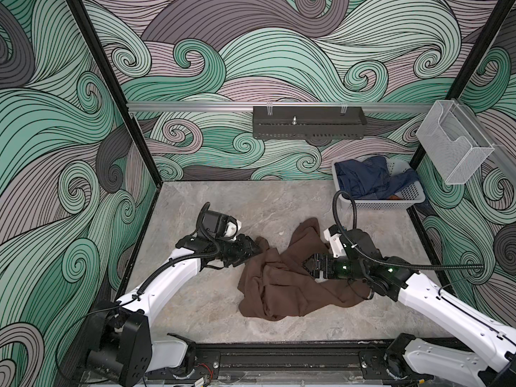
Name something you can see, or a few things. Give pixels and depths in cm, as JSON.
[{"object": "blue denim trousers", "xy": [370, 178], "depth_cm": 114.9}, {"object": "white plastic laundry basket", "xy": [365, 183], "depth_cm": 113.8}]
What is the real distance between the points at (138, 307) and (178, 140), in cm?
83.6
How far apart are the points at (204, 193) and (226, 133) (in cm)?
29.8
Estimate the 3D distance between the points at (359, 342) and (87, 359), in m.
0.72
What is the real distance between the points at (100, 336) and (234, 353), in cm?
46.7
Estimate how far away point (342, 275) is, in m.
0.66
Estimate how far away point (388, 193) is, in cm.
114.2
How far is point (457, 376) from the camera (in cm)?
51.6
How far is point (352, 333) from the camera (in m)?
0.81
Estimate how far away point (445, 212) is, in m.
1.01
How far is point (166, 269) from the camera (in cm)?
51.9
